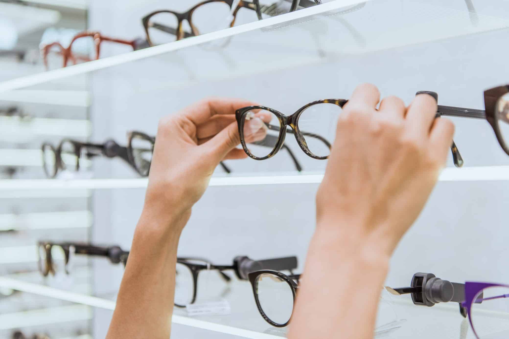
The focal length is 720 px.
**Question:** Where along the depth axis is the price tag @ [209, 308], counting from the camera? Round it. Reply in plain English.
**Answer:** It's roughly 0.71m from the lens.

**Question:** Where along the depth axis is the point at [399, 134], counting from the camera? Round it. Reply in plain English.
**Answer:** It's roughly 0.45m from the lens.

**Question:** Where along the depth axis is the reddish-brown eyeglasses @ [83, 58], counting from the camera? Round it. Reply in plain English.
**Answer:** It's roughly 0.93m from the lens.

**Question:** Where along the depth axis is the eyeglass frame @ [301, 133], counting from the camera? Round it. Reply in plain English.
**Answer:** It's roughly 0.62m from the lens.

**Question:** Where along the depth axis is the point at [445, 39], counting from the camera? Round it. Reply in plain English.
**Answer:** It's roughly 0.69m from the lens.

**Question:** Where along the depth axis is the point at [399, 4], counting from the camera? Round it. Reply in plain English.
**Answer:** It's roughly 0.61m from the lens.

